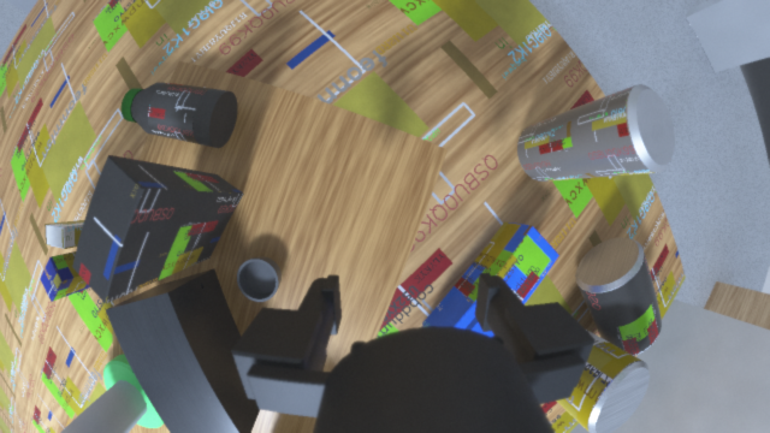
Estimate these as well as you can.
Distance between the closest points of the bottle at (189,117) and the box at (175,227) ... 20 millimeters
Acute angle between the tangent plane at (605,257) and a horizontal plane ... 90°
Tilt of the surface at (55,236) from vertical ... 90°
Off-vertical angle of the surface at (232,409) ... 1°
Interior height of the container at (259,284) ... 13 millimeters
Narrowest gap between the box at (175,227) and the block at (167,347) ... 9 millimeters
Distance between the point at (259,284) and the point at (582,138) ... 259 millimeters
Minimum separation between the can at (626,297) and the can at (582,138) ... 88 millimeters
